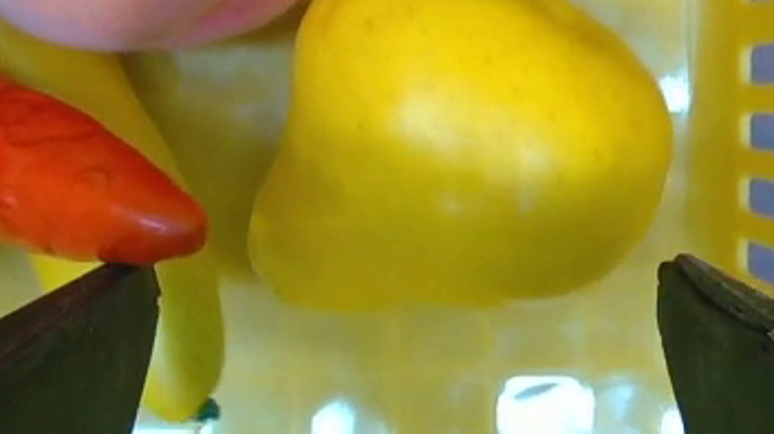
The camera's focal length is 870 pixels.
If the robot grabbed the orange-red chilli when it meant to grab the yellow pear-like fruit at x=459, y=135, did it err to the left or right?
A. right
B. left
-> B.
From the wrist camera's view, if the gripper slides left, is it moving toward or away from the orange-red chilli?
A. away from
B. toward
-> B.
